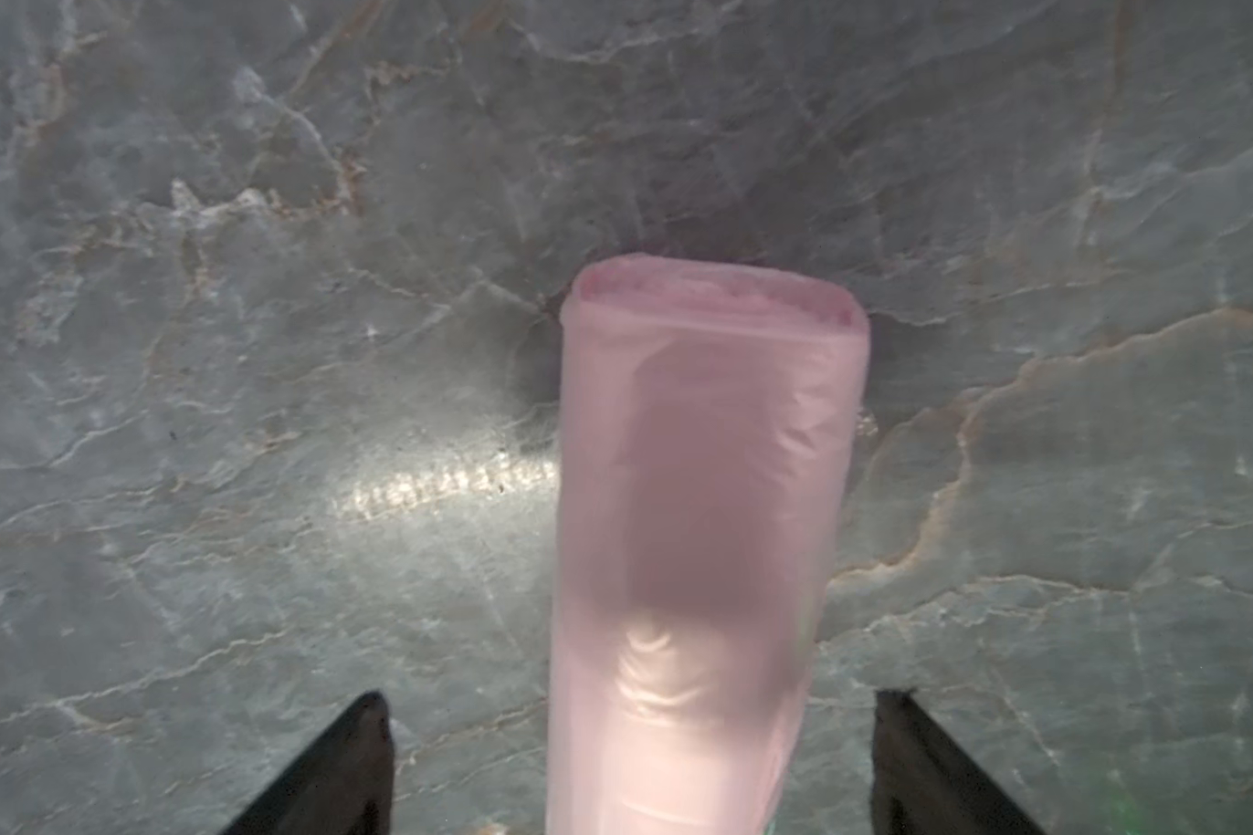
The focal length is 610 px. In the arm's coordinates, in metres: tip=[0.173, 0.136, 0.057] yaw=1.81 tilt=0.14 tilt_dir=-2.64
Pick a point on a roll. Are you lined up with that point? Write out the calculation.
Roll: pixel (702, 561)
Where the gripper would land: (628, 708)
Error right in the image ≈ 0.011 m
Error up in the image ≈ 0.026 m
Image right, in the arm's axes = (cos(yaw), sin(yaw)) = (cos(1.81), sin(1.81)) = (-0.237, 0.972)
Image up, in the arm's axes = (-sin(yaw), cos(yaw)) = (-0.972, -0.237)
Move = error right × image right + error up × image up = 0.011 × (-0.237, 0.972) + 0.026 × (-0.972, -0.237) = (-0.028, 0.005) m
Goal = tip + move = (0.173, 0.136) + (-0.028, 0.005) = (0.145, 0.141) m
Distance to move = √((-0.028)² + 0.005²) = 0.028 m
Lined up (within 0.02 m)? 0.028 ≥ 0.02, so no
